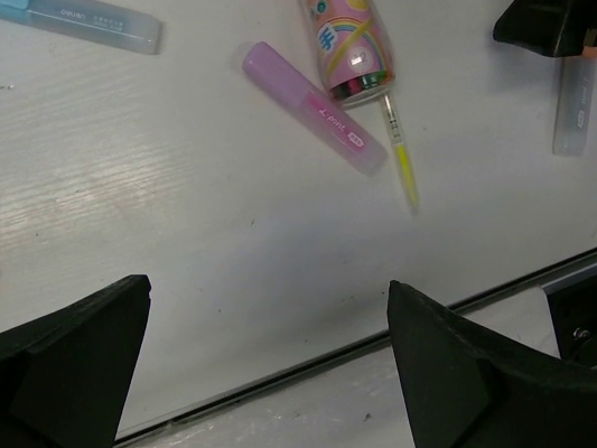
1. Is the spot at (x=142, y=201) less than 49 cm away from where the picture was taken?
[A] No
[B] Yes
B
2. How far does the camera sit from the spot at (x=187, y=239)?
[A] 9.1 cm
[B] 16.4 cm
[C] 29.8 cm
C
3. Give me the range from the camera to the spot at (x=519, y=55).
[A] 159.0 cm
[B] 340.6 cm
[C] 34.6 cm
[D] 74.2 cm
C
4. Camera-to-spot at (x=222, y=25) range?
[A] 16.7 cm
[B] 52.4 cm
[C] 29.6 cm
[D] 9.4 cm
C
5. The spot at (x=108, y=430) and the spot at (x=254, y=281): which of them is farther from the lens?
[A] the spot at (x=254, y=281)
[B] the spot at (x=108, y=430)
A
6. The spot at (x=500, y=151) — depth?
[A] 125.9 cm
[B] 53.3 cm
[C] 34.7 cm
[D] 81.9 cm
C
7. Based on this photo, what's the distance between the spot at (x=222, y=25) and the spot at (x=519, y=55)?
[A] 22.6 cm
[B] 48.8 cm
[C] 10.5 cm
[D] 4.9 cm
A
